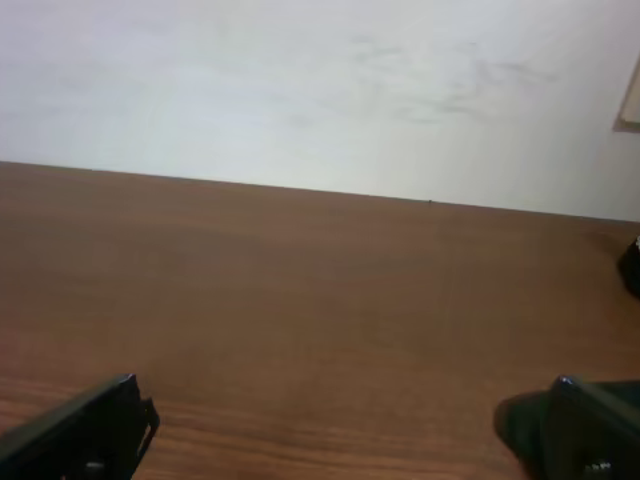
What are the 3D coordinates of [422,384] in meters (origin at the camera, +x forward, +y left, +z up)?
(0.321, -0.077, -0.109)

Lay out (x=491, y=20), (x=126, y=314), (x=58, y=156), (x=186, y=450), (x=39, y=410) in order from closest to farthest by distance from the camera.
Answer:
(x=186, y=450) < (x=39, y=410) < (x=126, y=314) < (x=491, y=20) < (x=58, y=156)

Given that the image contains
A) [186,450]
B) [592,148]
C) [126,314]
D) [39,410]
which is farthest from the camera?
[592,148]

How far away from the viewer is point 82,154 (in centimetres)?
63.8

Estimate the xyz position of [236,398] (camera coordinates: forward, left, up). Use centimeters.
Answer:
(30.4, 5.7, -11.0)

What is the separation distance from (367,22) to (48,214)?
0.44 metres

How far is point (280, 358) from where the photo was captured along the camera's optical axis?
33.9cm

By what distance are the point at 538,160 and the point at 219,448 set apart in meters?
0.53

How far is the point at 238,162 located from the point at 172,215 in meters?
0.13

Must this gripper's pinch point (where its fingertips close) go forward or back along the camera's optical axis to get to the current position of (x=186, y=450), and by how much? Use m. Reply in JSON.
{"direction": "forward", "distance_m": 0.174}

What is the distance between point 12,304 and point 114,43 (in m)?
0.35

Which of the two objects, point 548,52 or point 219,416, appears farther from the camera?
point 548,52

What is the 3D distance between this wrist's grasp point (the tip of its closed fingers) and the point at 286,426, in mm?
212

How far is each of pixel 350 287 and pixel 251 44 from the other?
33.4cm

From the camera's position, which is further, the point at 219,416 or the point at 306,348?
the point at 306,348

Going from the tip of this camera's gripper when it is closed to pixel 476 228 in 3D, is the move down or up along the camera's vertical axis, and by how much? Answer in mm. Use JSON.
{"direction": "up", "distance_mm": 49}

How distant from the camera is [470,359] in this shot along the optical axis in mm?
345

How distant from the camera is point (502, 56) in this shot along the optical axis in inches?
20.32

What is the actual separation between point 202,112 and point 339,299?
1.119 ft

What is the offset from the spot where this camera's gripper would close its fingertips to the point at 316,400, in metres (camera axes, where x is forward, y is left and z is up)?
(0.209, 0.007, -0.078)

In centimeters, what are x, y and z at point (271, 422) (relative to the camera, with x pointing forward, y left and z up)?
(28.8, 3.2, -12.0)

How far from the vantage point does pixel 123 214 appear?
1.746 feet

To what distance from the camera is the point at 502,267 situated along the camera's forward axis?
1.547 ft

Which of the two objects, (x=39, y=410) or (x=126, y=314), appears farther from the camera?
(x=126, y=314)

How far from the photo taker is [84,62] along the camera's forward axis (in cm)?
57.4

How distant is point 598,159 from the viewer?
562 mm

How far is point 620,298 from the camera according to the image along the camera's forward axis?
431 mm
